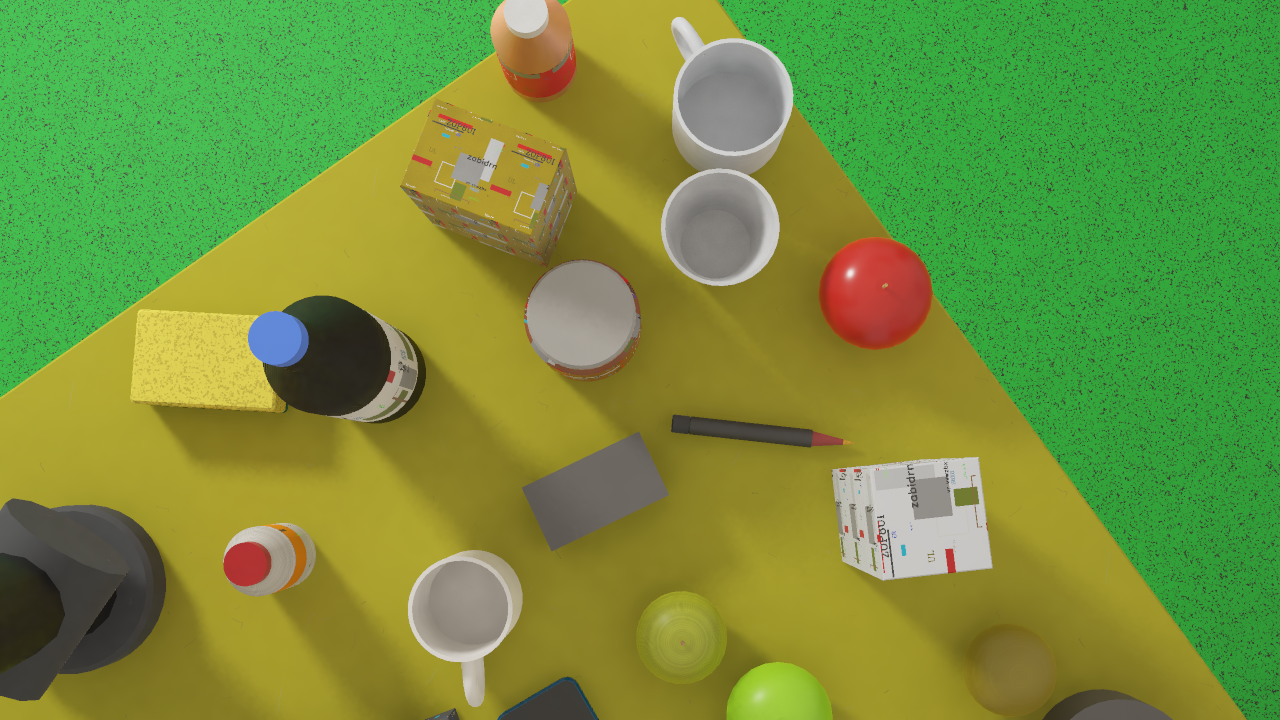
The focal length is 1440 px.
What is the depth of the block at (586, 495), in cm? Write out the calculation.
Physical span ≈ 9.4 cm
Endpoints: (537, 519), (653, 463)
Apparent span = √((653 - 537)² + (519 - 463)²) = 129 px
Distance = focal length × physical span / apparent span = 1440 × 9.4 / 129 = 104.9 cm
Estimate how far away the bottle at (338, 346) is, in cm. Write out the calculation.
Physical span ≈ 7.3 cm
Endpoints: (327, 415), (346, 300)
Apparent span = √((346 - 327)² + (415 - 300)²) = 117 px
Distance = focal length × physical span / apparent span = 1440 × 7.3 / 117 = 89.8 cm
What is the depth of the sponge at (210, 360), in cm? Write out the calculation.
Physical span ≈ 7.0 cm
Endpoints: (208, 408), (214, 313)
Apparent span = √((214 - 208)² + (408 - 313)²) = 95 px
Distance = focal length × physical span / apparent span = 1440 × 7.0 / 95 = 106.1 cm
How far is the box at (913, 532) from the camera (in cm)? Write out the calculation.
Physical span ≈ 7.2 cm
Endpoints: (905, 461), (918, 576)
Apparent span = √((918 - 905)² + (576 - 461)²) = 116 px
Distance = focal length × physical span / apparent span = 1440 × 7.2 / 116 = 89.4 cm
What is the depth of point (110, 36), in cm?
193.2
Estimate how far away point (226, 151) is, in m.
1.919
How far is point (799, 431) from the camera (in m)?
1.087
